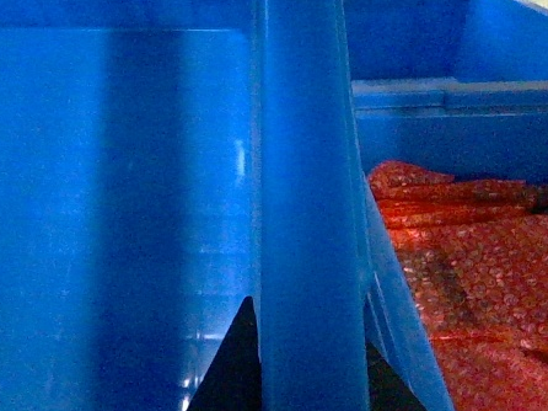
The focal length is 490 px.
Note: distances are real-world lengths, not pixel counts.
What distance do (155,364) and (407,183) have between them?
0.28 m

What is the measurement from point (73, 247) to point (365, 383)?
20.1 centimetres

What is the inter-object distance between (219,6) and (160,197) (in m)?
0.11

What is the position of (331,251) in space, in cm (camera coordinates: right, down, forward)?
(0.9, 0.7, 7.8)

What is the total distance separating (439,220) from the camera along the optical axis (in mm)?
411

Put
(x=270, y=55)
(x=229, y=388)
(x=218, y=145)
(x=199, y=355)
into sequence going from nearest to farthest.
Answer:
(x=229, y=388) → (x=270, y=55) → (x=199, y=355) → (x=218, y=145)

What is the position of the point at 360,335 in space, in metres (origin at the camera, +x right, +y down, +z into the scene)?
(0.013, 0.019, 0.074)

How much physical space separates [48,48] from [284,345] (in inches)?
10.71

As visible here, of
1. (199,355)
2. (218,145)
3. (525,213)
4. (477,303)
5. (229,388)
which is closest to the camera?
(229,388)

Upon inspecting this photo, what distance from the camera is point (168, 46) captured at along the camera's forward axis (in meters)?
0.28

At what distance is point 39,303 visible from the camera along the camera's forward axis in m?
0.23

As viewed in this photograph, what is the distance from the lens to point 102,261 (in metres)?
0.24

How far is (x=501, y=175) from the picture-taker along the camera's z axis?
46.6cm

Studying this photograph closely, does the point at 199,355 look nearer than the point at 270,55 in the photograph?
No

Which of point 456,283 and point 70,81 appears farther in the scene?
point 456,283

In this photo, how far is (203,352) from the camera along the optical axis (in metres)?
0.22

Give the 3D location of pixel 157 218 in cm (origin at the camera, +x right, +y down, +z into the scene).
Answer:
(-5.9, 0.6, 24.6)

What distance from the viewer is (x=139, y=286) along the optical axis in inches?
9.11

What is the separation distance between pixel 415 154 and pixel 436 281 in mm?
123

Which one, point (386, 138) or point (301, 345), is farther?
point (386, 138)

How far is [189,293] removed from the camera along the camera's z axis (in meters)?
0.23

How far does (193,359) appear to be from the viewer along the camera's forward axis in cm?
21.8

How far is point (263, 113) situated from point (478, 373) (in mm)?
282
